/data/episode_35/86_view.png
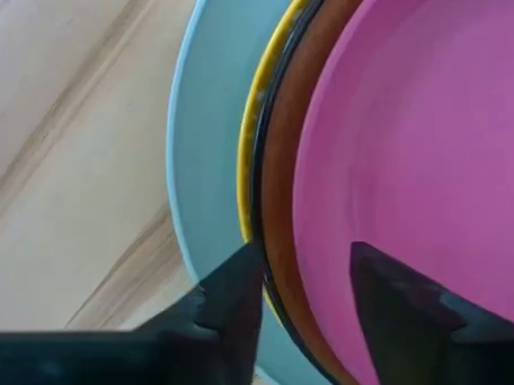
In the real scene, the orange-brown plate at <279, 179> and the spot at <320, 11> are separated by 53 millimetres, point to point.
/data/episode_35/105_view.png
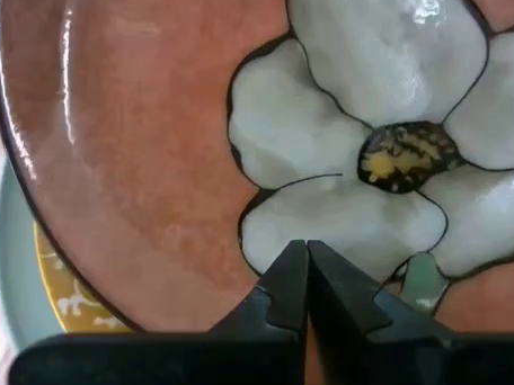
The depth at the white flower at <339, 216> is 109 millimetres.
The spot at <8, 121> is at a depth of 133 millimetres.
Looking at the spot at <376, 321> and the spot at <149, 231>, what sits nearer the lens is the spot at <376, 321>.
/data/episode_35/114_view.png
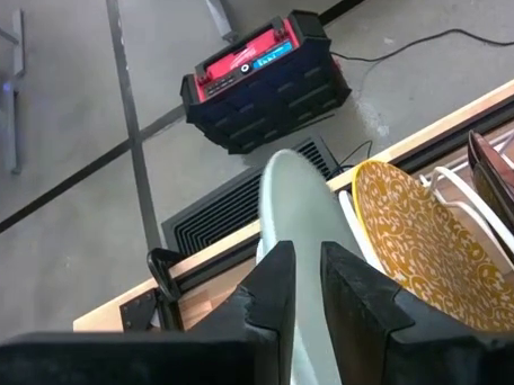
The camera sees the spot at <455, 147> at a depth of 378 millimetres.
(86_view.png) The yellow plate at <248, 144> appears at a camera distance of 117 millimetres.
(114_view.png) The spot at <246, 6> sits 1810 millimetres from the camera.
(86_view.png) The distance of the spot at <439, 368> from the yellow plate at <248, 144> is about 80 millimetres.
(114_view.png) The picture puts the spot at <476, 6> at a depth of 1302 millimetres.
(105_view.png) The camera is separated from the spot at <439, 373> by 38 millimetres.
